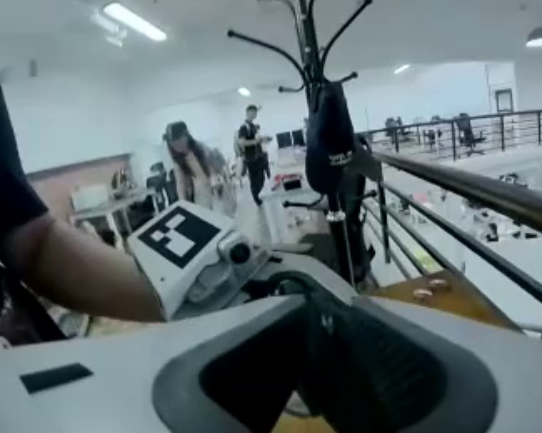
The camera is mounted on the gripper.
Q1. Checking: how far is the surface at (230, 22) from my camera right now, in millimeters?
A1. About 3400mm.

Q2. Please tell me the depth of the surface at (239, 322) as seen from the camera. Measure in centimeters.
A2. About 8.9cm.

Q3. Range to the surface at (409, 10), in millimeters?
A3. About 2684mm.

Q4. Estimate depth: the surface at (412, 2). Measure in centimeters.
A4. About 255.8cm.

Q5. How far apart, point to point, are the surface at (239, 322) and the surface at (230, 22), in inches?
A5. About 182.0in.

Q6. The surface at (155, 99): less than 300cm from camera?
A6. No.

